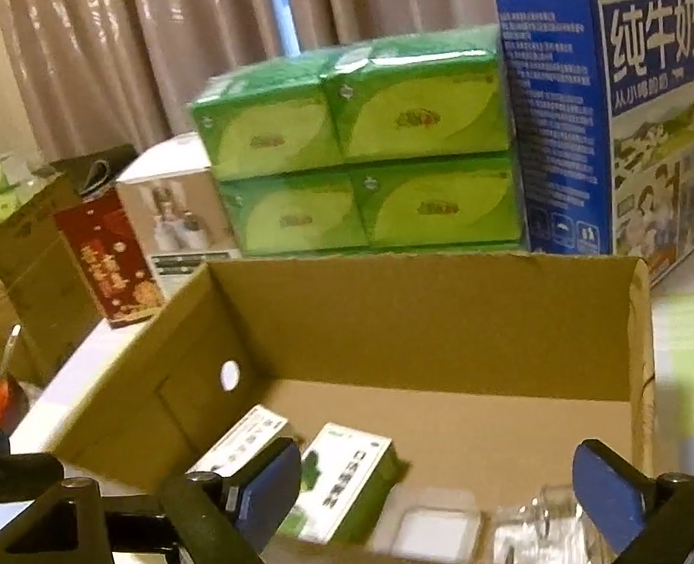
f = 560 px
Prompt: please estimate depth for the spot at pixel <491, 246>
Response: 0.461 m.

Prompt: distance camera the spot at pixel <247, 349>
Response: 0.499 m.

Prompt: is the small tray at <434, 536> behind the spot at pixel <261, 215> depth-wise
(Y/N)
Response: N.

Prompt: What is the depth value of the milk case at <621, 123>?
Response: 0.365 m.

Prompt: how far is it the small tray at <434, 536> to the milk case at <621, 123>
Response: 0.316 m.

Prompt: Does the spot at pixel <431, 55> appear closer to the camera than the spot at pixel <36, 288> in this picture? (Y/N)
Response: Y.

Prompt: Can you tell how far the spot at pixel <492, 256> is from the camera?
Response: 0.350 m.

